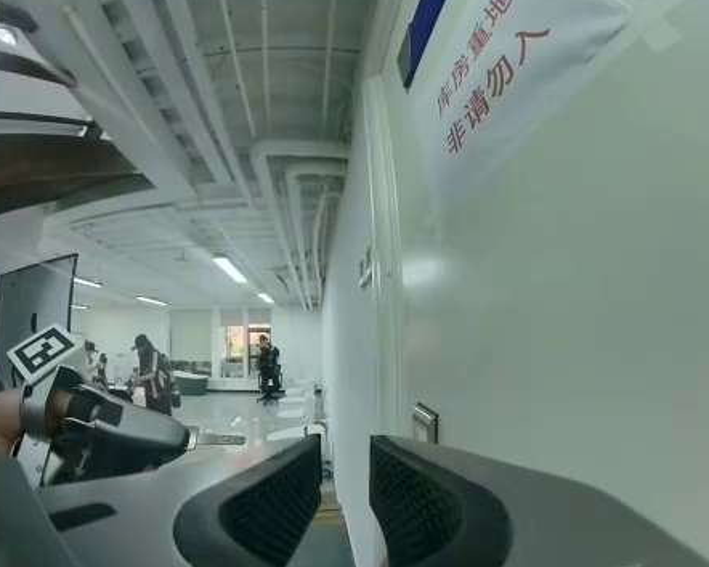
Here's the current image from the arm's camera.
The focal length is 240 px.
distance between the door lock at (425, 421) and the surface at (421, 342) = 12 centimeters.
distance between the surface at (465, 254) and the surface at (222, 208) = 204 centimeters.
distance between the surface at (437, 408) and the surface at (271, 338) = 415 centimeters.
